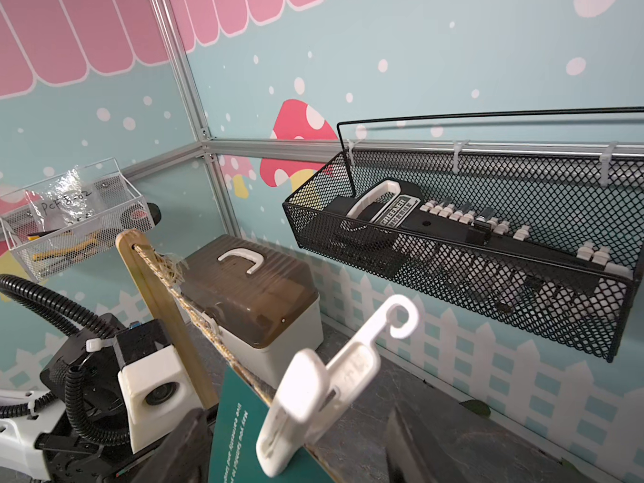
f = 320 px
### From the wrist camera view, is the white clip at (607, 153) on the gripper's left side? Return a boolean.
False

### How far must the jaws travel forward to reach the level of the white clip at (607, 153)? Report lengths in cm.
24.3 centimeters.

